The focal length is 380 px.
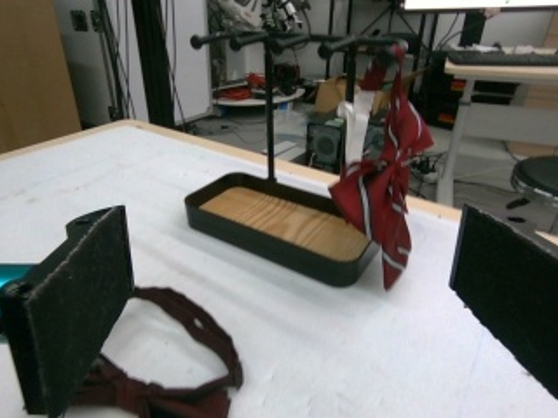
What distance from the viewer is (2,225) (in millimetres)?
401

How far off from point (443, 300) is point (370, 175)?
122 mm

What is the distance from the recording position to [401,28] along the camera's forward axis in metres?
2.78

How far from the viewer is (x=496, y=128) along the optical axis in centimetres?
165.0

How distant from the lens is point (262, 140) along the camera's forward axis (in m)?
2.40

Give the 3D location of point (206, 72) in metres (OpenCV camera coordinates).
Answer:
(-0.479, -0.901, 2.462)

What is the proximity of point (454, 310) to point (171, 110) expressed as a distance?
1.41 metres

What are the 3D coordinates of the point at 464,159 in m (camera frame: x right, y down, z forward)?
(1.039, -0.280, 2.209)

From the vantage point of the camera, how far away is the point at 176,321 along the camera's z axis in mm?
291

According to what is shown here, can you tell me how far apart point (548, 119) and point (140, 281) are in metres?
1.78

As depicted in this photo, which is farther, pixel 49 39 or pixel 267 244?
pixel 49 39

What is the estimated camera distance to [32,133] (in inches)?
67.58

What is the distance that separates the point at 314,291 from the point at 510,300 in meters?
0.25

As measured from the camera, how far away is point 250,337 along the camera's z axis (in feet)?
0.92

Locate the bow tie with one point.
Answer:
(159, 366)

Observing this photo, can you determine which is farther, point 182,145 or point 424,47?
point 424,47

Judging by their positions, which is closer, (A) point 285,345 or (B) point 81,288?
(B) point 81,288

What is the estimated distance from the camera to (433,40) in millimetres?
2648
